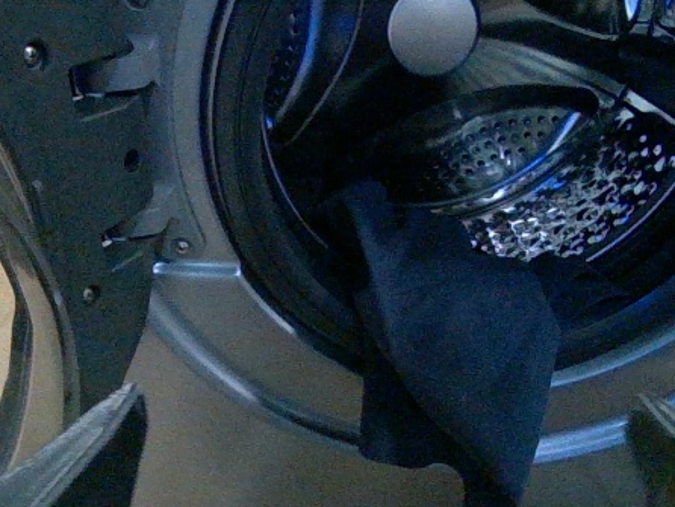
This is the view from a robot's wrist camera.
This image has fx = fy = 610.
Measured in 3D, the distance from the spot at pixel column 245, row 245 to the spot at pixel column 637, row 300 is 11.6 inches.
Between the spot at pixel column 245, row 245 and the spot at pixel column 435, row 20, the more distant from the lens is the spot at pixel column 435, row 20.
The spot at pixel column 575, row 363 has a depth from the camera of 18.7 inches.
